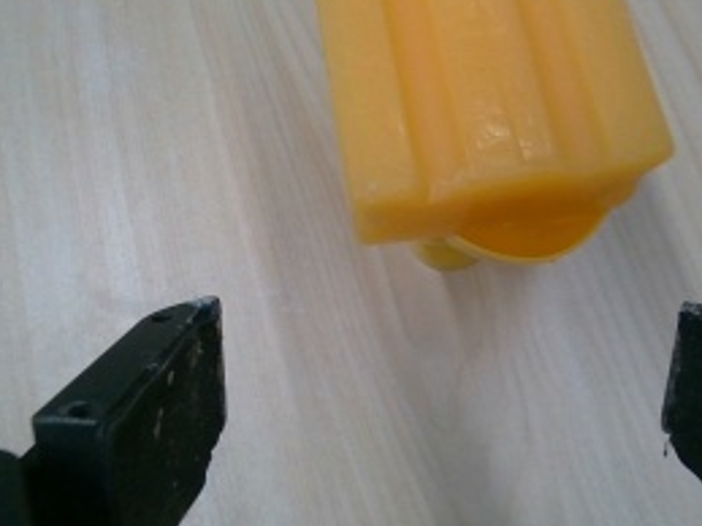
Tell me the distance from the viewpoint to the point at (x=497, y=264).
8.1 in
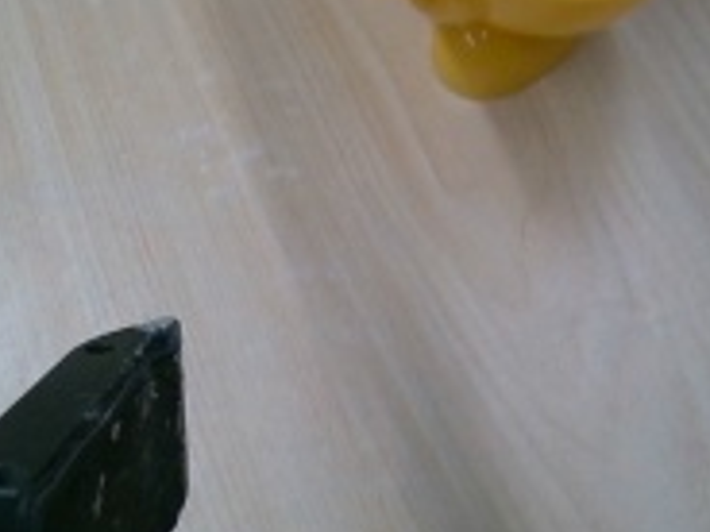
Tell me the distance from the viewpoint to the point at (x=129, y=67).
9.0 in
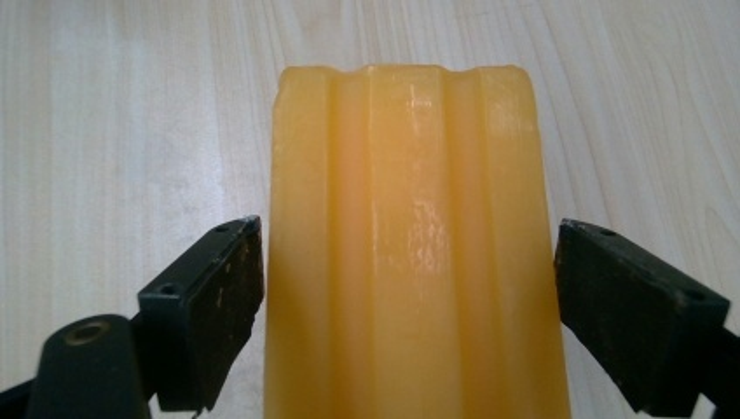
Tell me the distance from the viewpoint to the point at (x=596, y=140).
7.6 in
